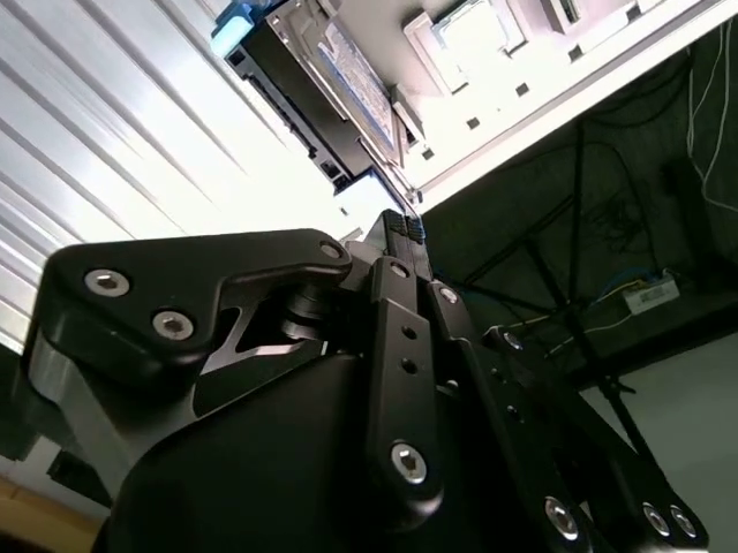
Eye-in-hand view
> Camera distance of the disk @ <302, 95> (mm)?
about 176 millimeters
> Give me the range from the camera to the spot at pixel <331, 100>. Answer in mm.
about 178 millimeters
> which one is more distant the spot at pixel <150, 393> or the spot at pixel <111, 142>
the spot at pixel <111, 142>
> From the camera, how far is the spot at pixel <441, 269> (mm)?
about 1426 millimeters
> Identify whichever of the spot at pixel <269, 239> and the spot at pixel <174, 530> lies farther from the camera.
the spot at pixel <269, 239>
